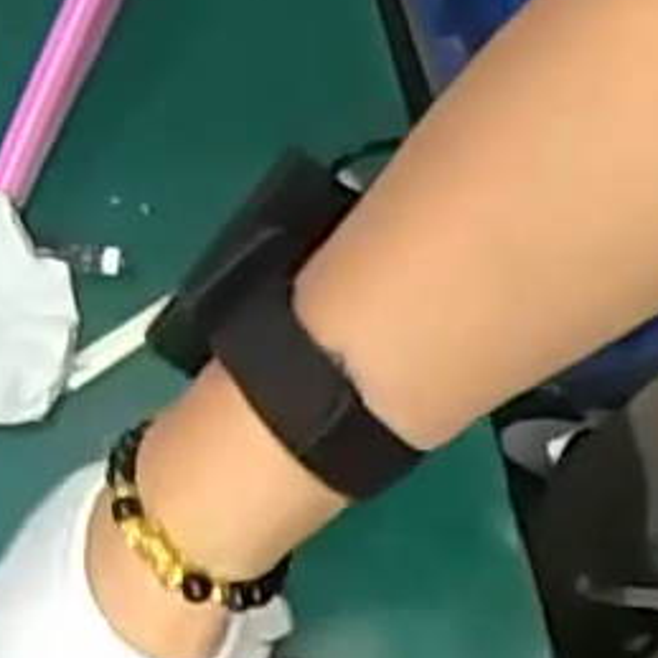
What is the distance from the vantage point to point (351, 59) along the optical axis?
0.602 meters

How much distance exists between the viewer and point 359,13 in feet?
1.961

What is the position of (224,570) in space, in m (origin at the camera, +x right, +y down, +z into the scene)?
(-0.026, 0.060, 0.351)

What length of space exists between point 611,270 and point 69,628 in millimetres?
167

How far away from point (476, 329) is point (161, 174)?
282 mm

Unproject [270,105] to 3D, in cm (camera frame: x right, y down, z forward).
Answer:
(-2.5, -9.4, 60.2)

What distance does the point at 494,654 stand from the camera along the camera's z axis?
504mm

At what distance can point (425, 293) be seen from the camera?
341 millimetres

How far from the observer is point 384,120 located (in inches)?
24.15

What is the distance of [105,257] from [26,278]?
0.032m

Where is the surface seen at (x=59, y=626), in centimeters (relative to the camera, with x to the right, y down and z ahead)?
(-7.1, 7.8, 36.9)

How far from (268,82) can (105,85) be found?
0.223ft

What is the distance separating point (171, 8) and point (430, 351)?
0.286 metres

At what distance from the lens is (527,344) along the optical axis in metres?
0.351

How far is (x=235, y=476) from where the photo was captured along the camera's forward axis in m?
0.363

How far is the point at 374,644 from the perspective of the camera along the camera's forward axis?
506 mm

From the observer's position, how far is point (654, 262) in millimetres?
344

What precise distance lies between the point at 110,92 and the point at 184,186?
1.94 inches
